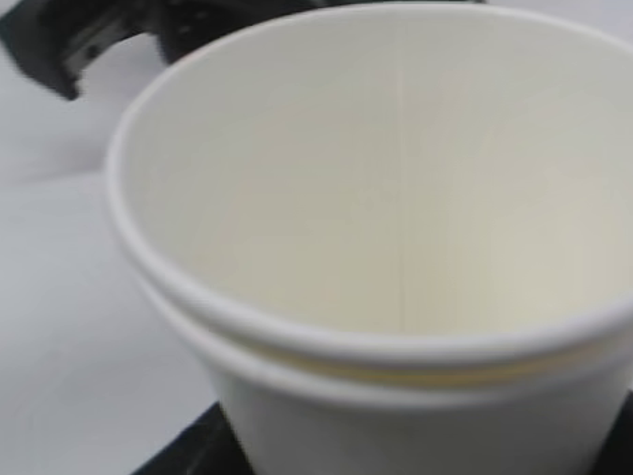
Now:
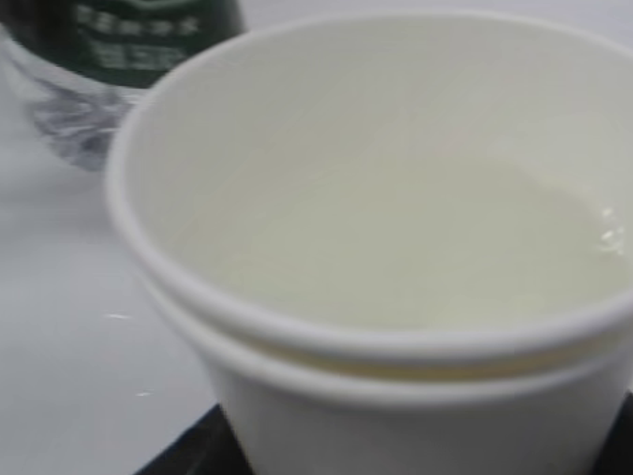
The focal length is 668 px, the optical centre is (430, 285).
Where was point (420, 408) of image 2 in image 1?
moved
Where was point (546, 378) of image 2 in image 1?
moved
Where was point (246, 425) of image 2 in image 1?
on the gripper
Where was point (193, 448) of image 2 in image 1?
on the gripper
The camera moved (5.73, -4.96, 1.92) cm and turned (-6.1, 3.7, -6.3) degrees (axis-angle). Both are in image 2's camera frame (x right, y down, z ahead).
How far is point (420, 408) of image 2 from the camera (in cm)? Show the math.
In image 1: it moved, so can't triangulate
Depth ~ 6.6 cm
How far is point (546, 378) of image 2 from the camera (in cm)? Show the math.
In image 1: it moved, so can't triangulate
Depth ~ 6.8 cm
